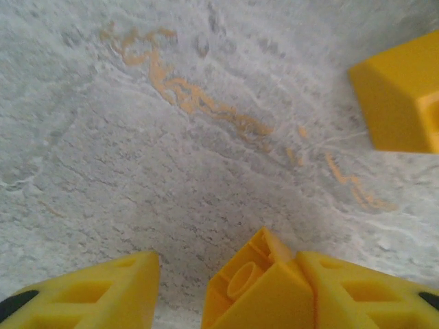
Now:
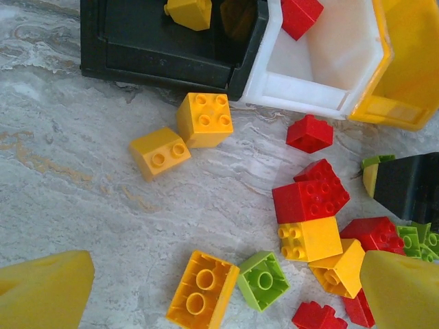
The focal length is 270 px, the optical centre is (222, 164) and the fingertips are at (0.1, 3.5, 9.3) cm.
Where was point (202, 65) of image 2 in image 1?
out of view
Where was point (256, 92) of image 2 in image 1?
out of view
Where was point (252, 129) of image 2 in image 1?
out of view
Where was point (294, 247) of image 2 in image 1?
out of view
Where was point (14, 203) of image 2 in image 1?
[147, 163]
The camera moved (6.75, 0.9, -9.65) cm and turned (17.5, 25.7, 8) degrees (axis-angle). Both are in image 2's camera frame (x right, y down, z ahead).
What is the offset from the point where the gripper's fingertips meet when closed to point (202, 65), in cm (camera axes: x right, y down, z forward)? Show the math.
Same point in image 1: out of view, so can't triangulate
Depth by eye ≈ 20.2 cm
Right of the camera = (x − centre x) × depth ÷ focal length = (202 − 222) × 20.2 ÷ 270 = -1.5 cm
Down from the camera = (y − centre y) × depth ÷ focal length = (65 − 164) × 20.2 ÷ 270 = -7.4 cm
Offset = (right, down, depth) − fingertips = (-1.5, -7.4, 20.2) − (0.1, 3.5, 9.3) = (-1.6, -10.9, 10.9) cm
Between the fingers? no
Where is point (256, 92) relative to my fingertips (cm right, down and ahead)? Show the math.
Same point in image 1: out of view, so can't triangulate
Depth by eye ≈ 22.4 cm
Right of the camera = (x − centre x) × depth ÷ focal length = (256 − 222) × 22.4 ÷ 270 = 2.8 cm
Down from the camera = (y − centre y) × depth ÷ focal length = (92 − 164) × 22.4 ÷ 270 = -6.0 cm
Offset = (right, down, depth) − fingertips = (2.8, -6.0, 22.4) − (0.1, 3.5, 9.3) = (2.7, -9.5, 13.1) cm
Between the fingers? no
